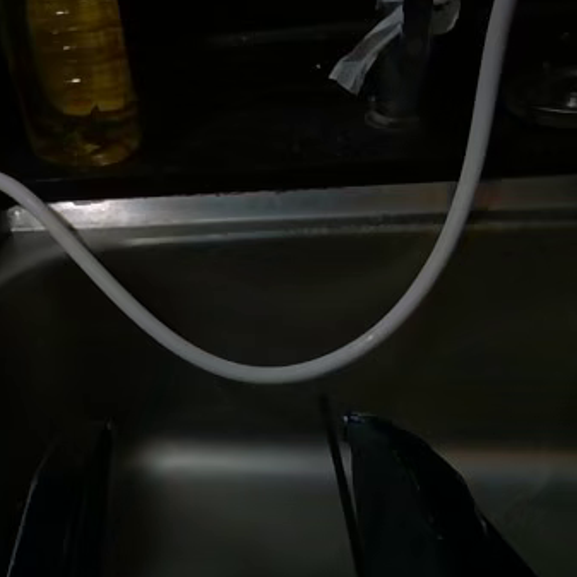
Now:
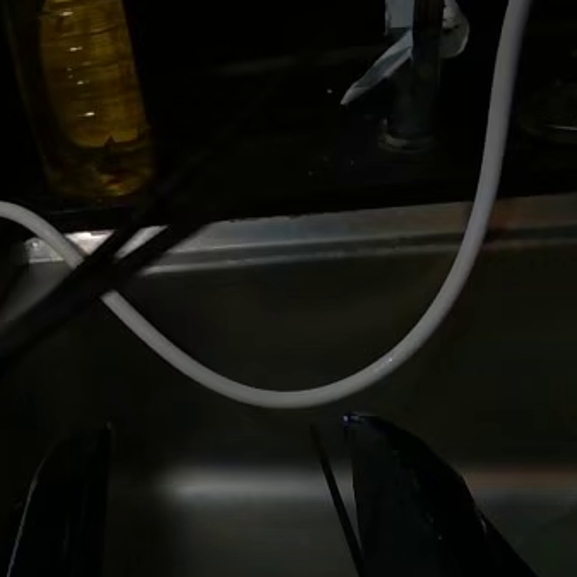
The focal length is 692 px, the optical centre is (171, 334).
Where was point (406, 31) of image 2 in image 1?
[397, 6]
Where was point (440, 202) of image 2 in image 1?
[425, 182]
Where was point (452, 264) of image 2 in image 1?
[435, 243]
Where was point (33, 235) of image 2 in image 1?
[15, 203]
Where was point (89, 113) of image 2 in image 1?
[75, 80]
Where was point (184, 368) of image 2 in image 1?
[164, 341]
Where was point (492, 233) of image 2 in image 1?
[475, 214]
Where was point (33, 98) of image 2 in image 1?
[18, 62]
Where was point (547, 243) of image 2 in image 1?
[529, 225]
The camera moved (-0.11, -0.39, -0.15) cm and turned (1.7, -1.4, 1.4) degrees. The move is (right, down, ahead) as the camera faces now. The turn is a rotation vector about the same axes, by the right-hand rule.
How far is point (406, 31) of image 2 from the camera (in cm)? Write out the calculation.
Same point in image 1: (397, 6)
Lens distortion: small
Without the rotation = (397, 6) rotated by (-1.7, 1.4, -1.4) degrees = (405, 23)
Shift in y = 23 - 31 = -8 px, too small to triangulate
Depth by eye ≈ 36.9 cm
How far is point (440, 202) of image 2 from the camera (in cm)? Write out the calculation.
Same point in image 1: (425, 182)
Lens distortion: small
Without the rotation = (425, 182) rotated by (-1.7, 1.4, -1.4) degrees = (439, 196)
Shift in y = 196 - 202 = -6 px, too small to triangulate
Depth by eye ≈ 40.1 cm
